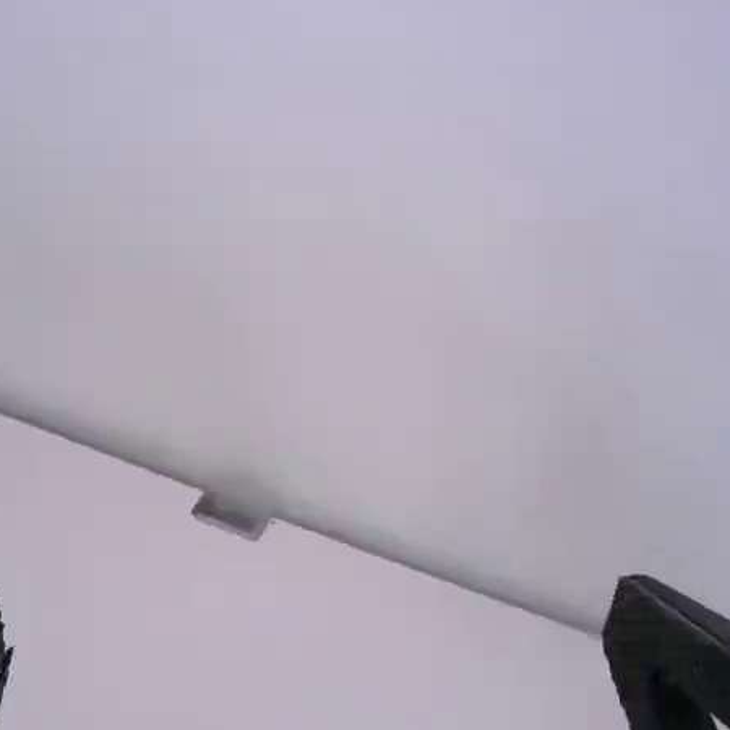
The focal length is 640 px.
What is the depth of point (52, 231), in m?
0.509
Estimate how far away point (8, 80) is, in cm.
44.8
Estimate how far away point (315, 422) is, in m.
0.516
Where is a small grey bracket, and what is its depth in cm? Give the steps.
Pixel: (224, 516)
Edges: (196, 504), (263, 530)
Size in pixels = √((263 − 196)² + (530 − 504)²) = 72 px
Physical size ≈ 6.4 cm
Depth = focal length × physical size ÷ size in pixels = 640 × 6.4 ÷ 72 = 56.9 cm
